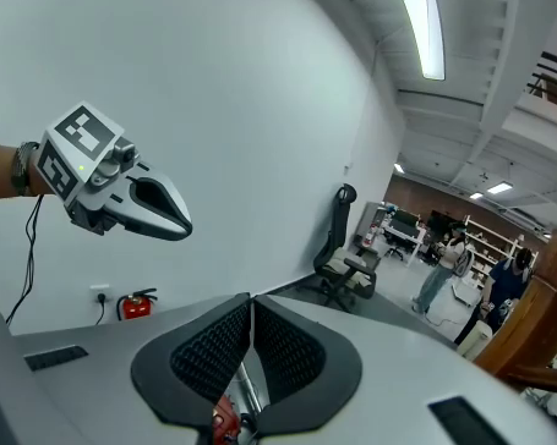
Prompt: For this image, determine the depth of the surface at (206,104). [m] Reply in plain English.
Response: Depth: 0.615 m.

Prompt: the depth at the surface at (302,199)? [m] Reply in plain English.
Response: About 1.356 m from the camera.

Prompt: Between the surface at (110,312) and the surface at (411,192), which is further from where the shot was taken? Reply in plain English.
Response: Probably the surface at (411,192).

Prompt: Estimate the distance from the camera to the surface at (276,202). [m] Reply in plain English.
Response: 1.163 m, roughly.

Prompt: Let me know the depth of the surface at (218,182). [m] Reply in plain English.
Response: Somewhere near 0.821 m.

